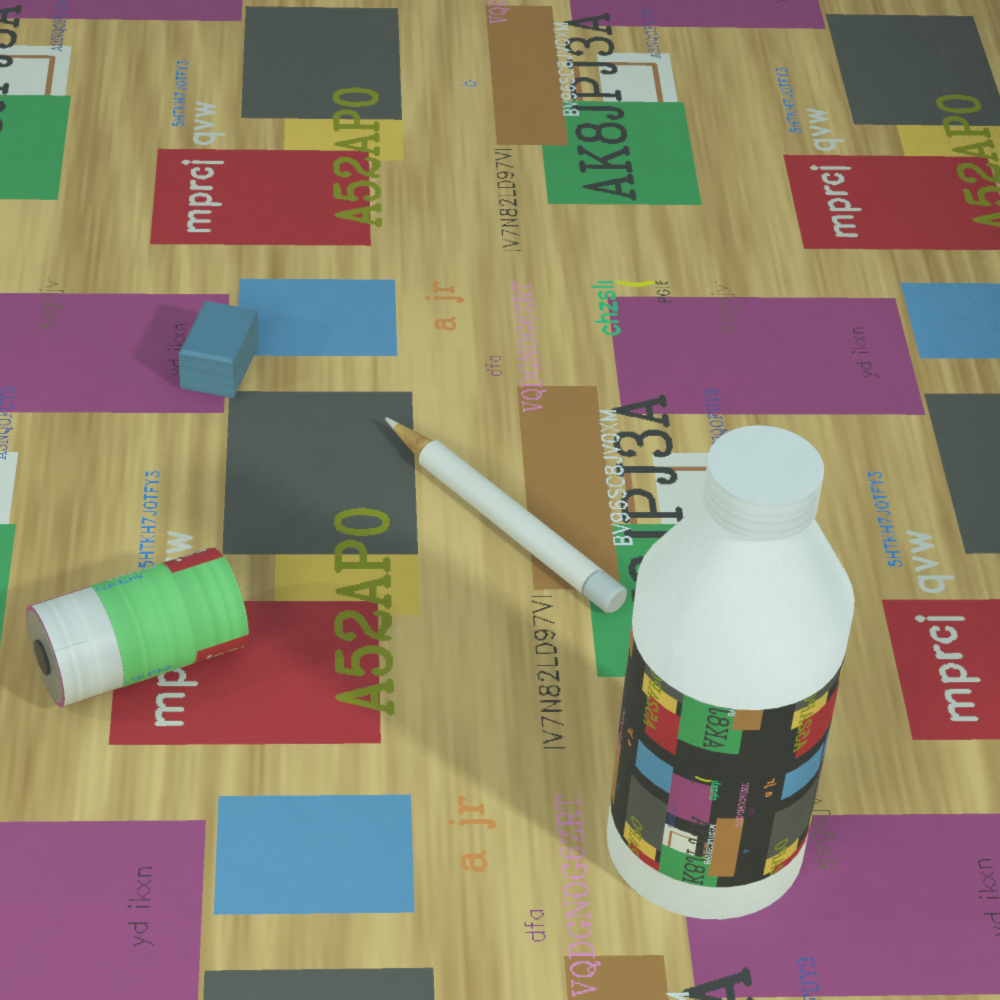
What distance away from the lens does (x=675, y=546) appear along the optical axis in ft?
2.201

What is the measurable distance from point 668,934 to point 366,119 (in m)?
0.413

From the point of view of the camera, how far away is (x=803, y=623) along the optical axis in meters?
0.662

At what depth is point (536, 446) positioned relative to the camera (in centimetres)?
87.9

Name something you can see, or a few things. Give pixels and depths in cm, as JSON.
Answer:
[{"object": "pen", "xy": [514, 520], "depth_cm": 83.9}, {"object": "bottle", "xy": [730, 685], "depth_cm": 66.6}]

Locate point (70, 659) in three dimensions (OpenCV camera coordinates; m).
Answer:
(-0.129, 0.048, 0.761)

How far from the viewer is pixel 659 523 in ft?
2.802

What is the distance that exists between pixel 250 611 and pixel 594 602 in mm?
111

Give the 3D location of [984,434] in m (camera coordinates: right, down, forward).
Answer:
(0.171, -0.023, 0.895)

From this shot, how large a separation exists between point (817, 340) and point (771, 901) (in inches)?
10.30

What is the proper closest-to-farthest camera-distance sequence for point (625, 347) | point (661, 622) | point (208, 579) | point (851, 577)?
point (661, 622), point (208, 579), point (851, 577), point (625, 347)

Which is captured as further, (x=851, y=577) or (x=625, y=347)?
(x=625, y=347)

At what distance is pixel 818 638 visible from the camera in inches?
26.20

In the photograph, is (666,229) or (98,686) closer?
(98,686)

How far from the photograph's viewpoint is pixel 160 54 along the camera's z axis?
3.424 feet

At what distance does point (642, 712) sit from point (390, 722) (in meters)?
0.116

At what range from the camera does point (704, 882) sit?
2.371ft

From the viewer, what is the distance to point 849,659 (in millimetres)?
812
